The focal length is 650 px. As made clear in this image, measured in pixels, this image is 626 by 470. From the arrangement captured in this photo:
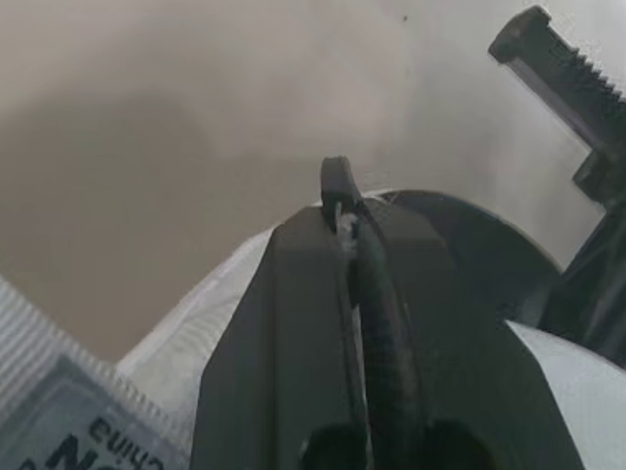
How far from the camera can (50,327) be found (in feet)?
0.221

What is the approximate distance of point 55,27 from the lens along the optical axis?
0.127 m

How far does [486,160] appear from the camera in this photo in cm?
22.4

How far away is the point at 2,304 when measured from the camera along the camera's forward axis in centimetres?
6.6

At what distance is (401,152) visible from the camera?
0.195m

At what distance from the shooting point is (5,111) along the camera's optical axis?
0.373 ft

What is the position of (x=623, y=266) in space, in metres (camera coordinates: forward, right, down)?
(0.126, 0.059, 0.006)

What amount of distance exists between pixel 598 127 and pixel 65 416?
13.1 centimetres

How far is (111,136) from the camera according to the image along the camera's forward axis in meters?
0.127

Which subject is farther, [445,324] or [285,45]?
[285,45]

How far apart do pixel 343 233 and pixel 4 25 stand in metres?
0.081

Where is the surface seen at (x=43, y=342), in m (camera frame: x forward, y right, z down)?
(0.066, -0.028, 0.011)

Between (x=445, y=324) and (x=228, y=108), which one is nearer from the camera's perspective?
(x=445, y=324)

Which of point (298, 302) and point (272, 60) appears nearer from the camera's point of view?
point (298, 302)

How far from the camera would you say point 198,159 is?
0.141 m

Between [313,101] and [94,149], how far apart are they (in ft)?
0.230

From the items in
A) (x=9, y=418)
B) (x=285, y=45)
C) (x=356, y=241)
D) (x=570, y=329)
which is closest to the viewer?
(x=9, y=418)

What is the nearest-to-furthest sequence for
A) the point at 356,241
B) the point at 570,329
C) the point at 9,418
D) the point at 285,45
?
the point at 9,418 → the point at 356,241 → the point at 570,329 → the point at 285,45

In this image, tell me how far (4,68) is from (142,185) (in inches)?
1.32

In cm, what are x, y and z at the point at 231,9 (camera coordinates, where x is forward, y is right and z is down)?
(16.5, -2.1, -5.9)

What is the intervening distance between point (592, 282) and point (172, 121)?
9.2 centimetres

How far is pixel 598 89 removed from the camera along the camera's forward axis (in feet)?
0.486

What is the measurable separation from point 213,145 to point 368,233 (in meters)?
0.071
